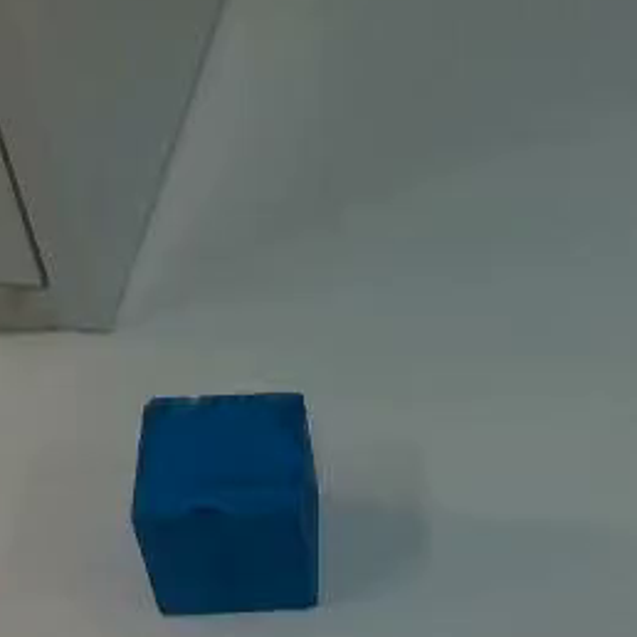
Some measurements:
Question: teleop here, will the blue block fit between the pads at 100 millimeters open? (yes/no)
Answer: yes

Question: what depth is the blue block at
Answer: 445 millimeters

